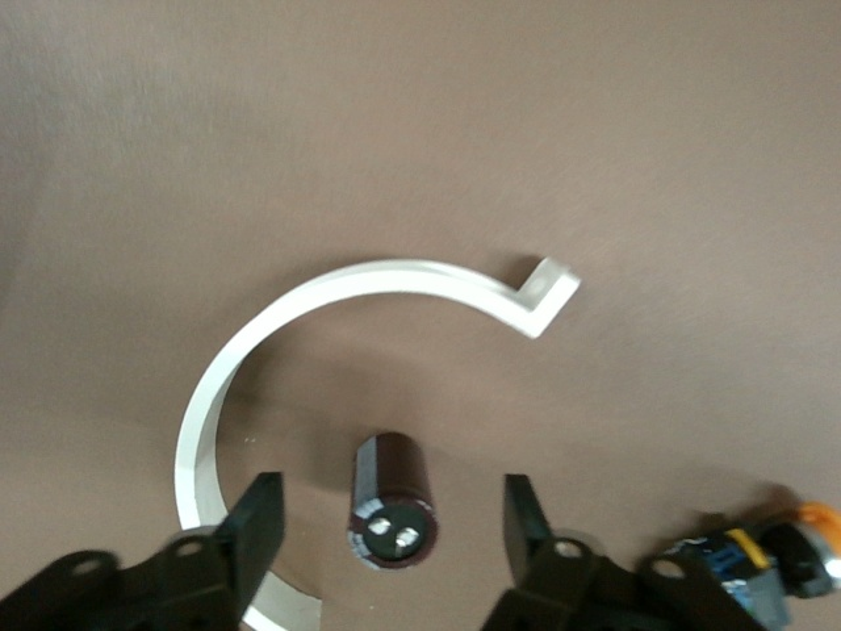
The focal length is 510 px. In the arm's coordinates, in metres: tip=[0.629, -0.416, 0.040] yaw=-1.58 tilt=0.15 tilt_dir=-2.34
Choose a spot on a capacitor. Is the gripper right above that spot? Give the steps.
Capacitor: at (390, 475)
Going straight down, the gripper lands at: (392, 513)
Offset right in the picture ≈ 0.001 m
Offset up in the picture ≈ 0.007 m
Picture right, in the arm's axes = (cos(yaw), sin(yaw)) = (cos(-1.58), sin(-1.58)) = (-0.009, -1.000)
Picture up, in the arm's axes = (-sin(yaw), cos(yaw)) = (1.000, -0.009)
Move = offset right · picture right + offset up · picture up = 0.001 · (-0.009, -1.000) + 0.007 · (1.000, -0.009) = (0.007, -0.001) m
New position = tip + move = (0.629, -0.416) + (0.007, -0.001) = (0.636, -0.417) m
Distance to move = √(0.007² + (-0.001)²) = 0.007 m
Lined up (within 0.02 m)? 0.007 < 0.02, so yes
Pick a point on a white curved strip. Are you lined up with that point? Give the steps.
White curved strip: at (381, 279)
Going straight down, the gripper lands at: (392, 513)
Offset right in the picture ≈ 0.000 m
Offset up in the picture ≈ 0.074 m
Picture right, in the arm's axes = (cos(yaw), sin(yaw)) = (cos(-1.58), sin(-1.58)) = (-0.009, -1.000)
Picture up, in the arm's axes = (-sin(yaw), cos(yaw)) = (1.000, -0.009)
Move = offset right · picture right + offset up · picture up = 0.000 · (-0.009, -1.000) + 0.074 · (1.000, -0.009) = (0.074, -0.001) m
New position = tip + move = (0.629, -0.416) + (0.074, -0.001) = (0.703, -0.417) m
Distance to move = √(0.074² + (-0.001)²) = 0.074 m
Lined up (within 0.02 m)? 0.074 ≥ 0.02, so no
